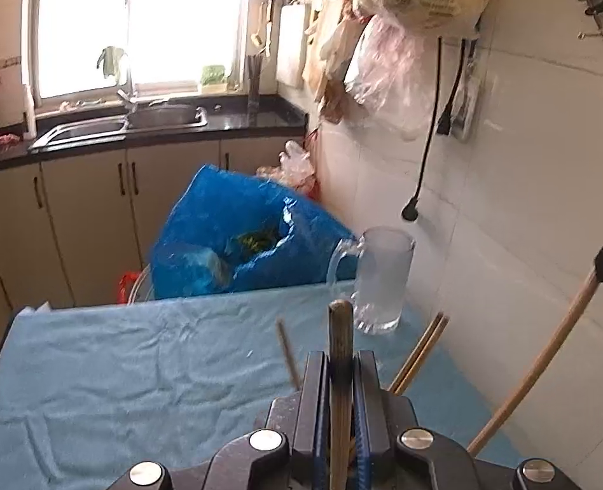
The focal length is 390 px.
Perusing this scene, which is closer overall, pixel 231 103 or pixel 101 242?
pixel 101 242

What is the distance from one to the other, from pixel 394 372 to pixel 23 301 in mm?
1739

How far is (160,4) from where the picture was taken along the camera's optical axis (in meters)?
1.618

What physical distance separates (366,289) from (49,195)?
53.44 inches

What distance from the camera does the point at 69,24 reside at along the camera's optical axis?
1.521 m

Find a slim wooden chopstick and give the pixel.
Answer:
(339, 409)

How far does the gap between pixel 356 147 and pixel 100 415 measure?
3.018 feet

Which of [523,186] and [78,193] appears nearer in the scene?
[523,186]

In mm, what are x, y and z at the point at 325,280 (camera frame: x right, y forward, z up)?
(51, 814, -74)

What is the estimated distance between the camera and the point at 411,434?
0.245ft

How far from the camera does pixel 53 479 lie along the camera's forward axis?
0.327 meters

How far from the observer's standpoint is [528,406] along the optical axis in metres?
0.515

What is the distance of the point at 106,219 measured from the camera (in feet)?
4.745

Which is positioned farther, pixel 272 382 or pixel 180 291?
pixel 180 291

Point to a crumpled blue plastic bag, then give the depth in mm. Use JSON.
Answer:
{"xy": [231, 237], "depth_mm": 924}

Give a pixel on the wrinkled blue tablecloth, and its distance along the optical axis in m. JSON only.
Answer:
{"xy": [123, 377], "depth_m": 0.483}

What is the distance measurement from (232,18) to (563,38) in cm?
178.0

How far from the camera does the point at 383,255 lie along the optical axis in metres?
0.540

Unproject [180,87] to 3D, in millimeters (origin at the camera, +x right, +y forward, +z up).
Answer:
(-641, 1862, 819)

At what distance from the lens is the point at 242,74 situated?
1856 mm

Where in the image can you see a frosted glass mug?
(383, 282)
